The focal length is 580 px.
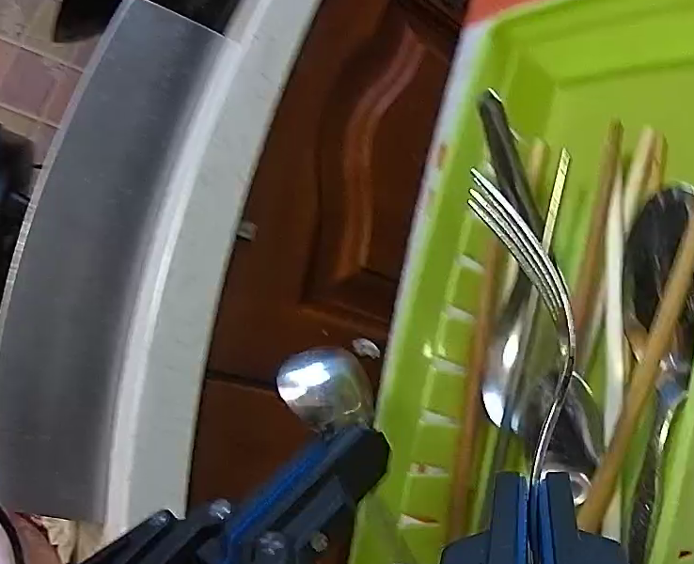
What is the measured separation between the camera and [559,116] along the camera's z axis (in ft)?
0.79

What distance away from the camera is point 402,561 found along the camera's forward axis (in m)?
0.20

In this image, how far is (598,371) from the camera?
176 millimetres

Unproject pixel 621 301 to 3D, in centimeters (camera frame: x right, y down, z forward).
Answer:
(8.8, 0.5, 17.2)

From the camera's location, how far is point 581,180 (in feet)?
0.72

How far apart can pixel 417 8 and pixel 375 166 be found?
0.542 ft

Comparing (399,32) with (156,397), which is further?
(399,32)

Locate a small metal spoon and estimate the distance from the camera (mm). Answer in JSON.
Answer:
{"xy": [323, 385], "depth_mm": 169}

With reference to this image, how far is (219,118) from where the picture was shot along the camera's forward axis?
0.35 m

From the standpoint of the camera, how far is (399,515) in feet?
0.67

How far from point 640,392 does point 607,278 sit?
0.149 feet

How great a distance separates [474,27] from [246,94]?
5.84 inches

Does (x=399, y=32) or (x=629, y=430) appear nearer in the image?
(x=629, y=430)

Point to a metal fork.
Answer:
(515,242)

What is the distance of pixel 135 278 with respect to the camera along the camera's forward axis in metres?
0.37

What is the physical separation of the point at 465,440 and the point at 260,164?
0.24 meters

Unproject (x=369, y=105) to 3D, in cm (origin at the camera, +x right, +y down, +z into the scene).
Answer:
(1.2, -14.1, 45.1)

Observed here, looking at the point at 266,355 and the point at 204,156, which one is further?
the point at 266,355

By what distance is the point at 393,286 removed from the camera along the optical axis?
0.45m
